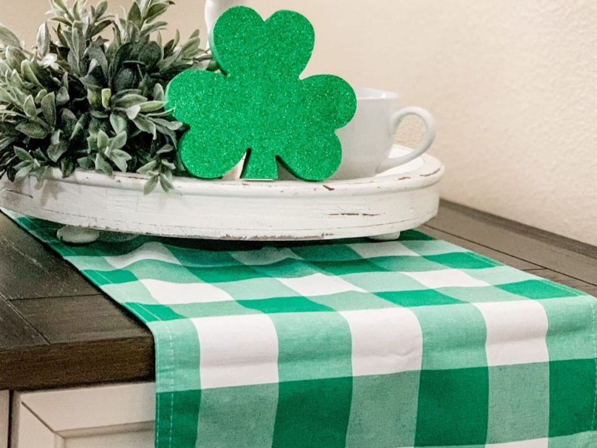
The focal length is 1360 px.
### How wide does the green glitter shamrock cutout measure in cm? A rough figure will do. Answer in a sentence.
The span of the green glitter shamrock cutout from edge to edge is 15 cm.

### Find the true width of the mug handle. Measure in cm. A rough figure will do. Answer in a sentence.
The true width of the mug handle is 4 cm.

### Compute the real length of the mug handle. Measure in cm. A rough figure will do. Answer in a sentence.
At its longest, the mug handle measures roughly 7 cm.

